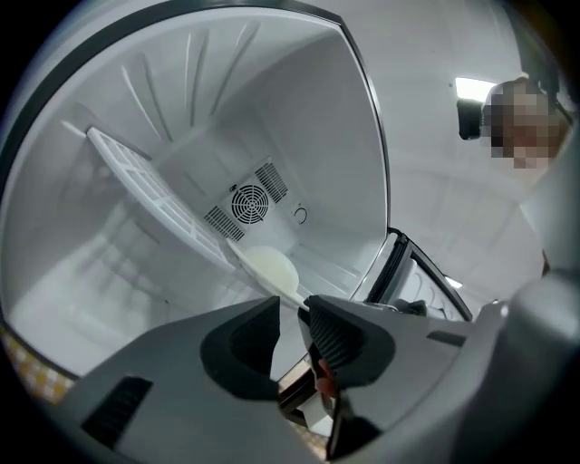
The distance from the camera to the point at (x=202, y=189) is 21.1cm.
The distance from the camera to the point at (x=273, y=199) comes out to 30.8cm.
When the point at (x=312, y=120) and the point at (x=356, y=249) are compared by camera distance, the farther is the point at (x=356, y=249).
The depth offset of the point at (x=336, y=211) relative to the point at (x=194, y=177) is 12.5cm.
